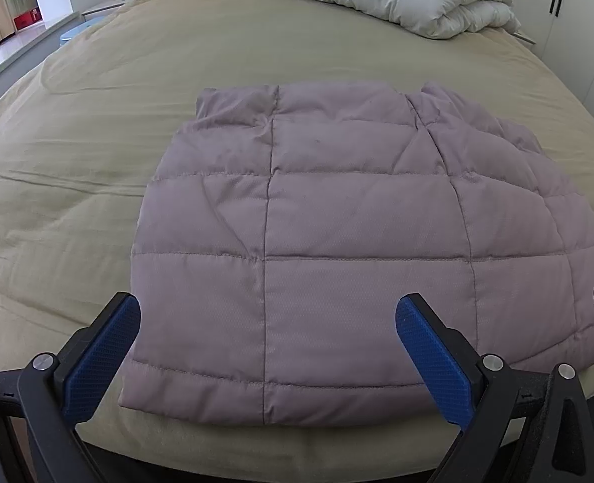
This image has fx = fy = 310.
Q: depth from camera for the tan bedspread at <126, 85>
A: ~46.3cm.
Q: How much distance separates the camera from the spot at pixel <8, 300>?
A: ~22.0cm.
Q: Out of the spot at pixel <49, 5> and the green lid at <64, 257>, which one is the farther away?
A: Not found.
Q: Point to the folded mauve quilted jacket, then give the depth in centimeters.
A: <356, 236>, 20.1cm
